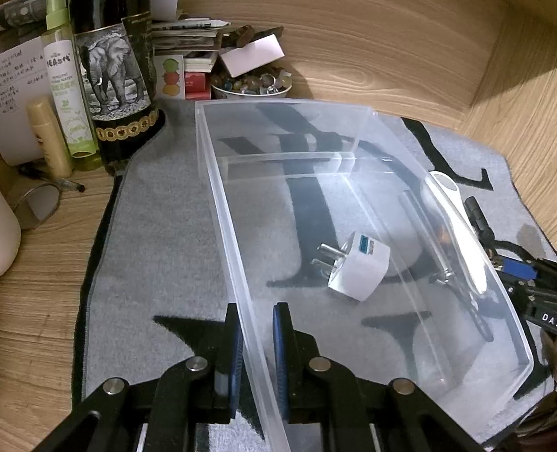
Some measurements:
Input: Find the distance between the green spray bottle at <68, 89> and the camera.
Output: The distance from the camera to the green spray bottle at <68, 89> is 0.178 m.
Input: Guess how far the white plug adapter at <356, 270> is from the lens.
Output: From the viewpoint of this photo, the white plug adapter at <356, 270> is 0.166 m away.
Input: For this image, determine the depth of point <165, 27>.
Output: The camera is separated from point <165, 27> by 0.211 m.
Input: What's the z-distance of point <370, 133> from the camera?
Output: From the viewpoint of this photo, point <370, 133> is 0.238 m away.
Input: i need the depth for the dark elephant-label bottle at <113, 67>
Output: The z-distance from the camera to the dark elephant-label bottle at <113, 67> is 0.159 m.
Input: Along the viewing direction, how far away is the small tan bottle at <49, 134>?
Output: Looking through the camera, the small tan bottle at <49, 134> is about 0.195 m away.
